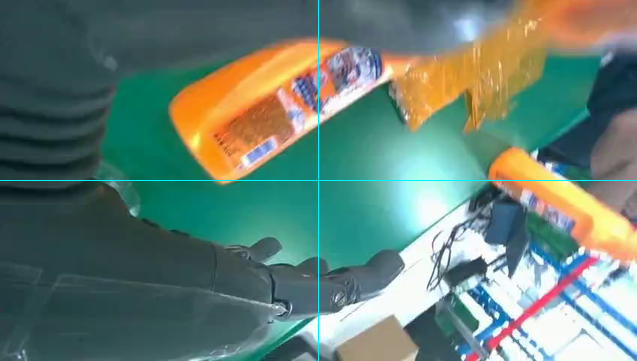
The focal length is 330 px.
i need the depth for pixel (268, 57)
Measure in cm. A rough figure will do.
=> 25 cm.
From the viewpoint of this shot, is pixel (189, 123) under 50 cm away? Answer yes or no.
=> Yes.
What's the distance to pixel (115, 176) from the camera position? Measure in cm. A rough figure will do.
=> 29 cm.
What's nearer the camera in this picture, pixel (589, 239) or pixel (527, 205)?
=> Pixel (589, 239).
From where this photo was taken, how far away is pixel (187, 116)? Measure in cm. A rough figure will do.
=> 24 cm.
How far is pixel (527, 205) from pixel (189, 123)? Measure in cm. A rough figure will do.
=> 61 cm.
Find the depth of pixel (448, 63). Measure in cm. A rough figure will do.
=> 41 cm.
